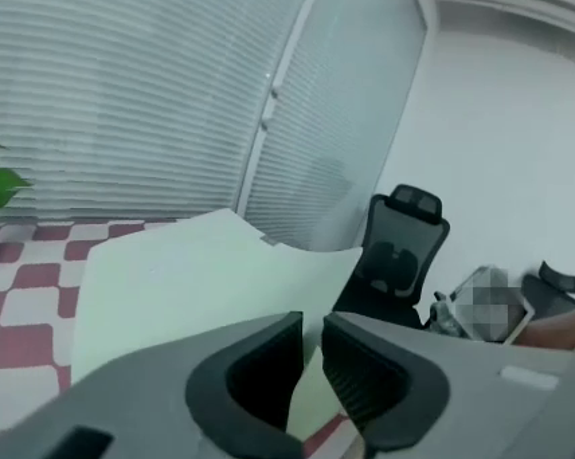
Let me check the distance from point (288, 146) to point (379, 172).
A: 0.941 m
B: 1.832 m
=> A
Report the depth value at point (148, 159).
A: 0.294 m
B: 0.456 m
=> B
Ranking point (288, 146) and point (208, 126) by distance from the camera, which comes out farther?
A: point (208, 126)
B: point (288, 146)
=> B
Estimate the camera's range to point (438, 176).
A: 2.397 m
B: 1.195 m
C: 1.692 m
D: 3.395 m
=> B
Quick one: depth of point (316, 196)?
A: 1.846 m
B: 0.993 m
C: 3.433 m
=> B
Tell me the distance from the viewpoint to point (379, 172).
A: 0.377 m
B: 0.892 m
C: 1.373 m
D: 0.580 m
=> C
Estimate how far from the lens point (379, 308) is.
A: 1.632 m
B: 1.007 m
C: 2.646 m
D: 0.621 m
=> B
